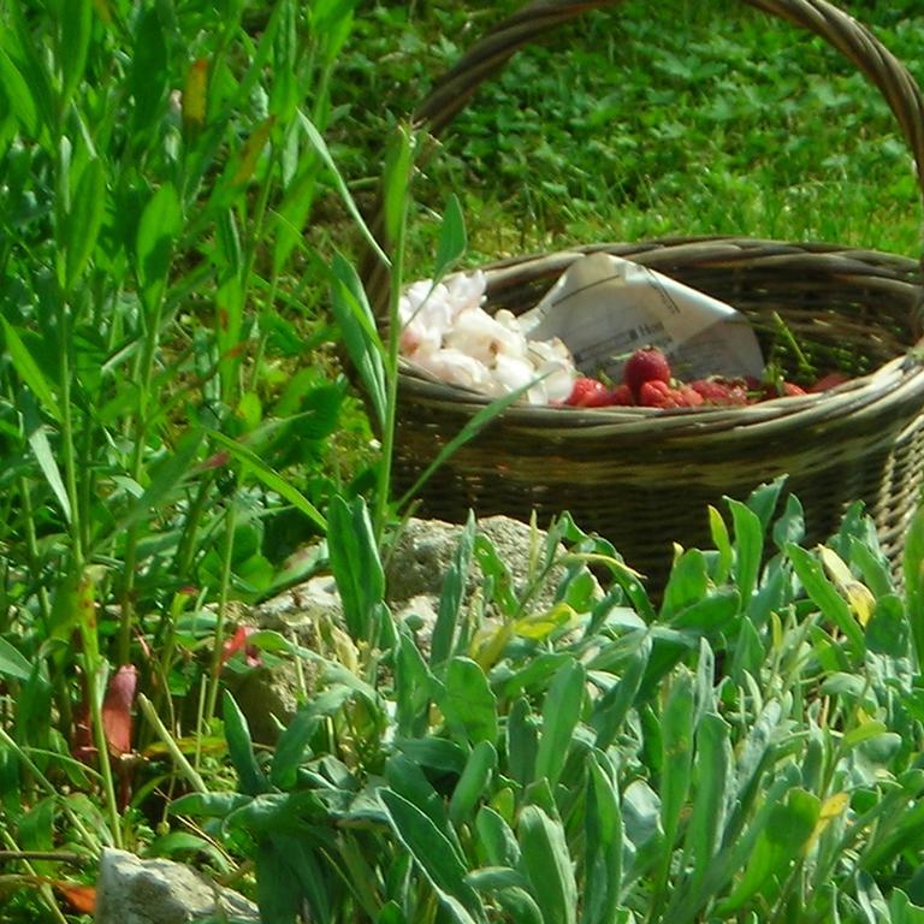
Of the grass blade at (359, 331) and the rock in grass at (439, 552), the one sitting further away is the rock in grass.
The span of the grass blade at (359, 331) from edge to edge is 0.02 m.
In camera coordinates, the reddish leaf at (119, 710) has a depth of 1.57 m.
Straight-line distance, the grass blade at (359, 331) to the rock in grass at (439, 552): 0.31 m.
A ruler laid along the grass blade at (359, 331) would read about 0.09 m.
